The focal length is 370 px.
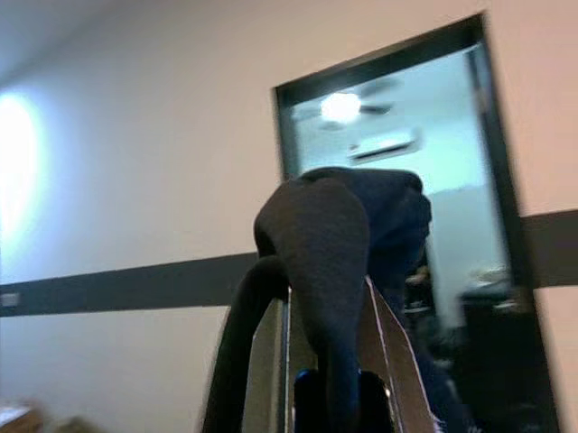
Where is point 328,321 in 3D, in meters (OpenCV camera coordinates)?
(0.007, 0.020, 0.067)

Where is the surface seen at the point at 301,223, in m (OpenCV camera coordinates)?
(0.002, 0.003, 0.084)

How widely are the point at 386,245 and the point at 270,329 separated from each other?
61 mm

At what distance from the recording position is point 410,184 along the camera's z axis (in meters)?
0.125

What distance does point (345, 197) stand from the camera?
0.095 meters

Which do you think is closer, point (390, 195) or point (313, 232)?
point (313, 232)

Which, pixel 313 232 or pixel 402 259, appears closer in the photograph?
pixel 313 232

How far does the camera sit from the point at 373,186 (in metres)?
0.115

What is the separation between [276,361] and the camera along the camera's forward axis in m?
0.066

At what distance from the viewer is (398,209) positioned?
11.9 cm

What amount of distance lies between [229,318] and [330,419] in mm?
43

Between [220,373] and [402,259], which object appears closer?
[220,373]

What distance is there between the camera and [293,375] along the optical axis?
0.210 ft

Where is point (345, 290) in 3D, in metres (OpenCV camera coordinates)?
(0.011, 0.016, 0.072)

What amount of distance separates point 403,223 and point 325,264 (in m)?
0.054

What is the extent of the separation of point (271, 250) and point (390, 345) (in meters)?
0.038

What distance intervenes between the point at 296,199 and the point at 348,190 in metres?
0.016

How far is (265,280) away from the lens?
0.299ft

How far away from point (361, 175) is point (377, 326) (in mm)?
55

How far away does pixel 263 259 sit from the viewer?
0.308 feet

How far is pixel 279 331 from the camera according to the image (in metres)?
0.070
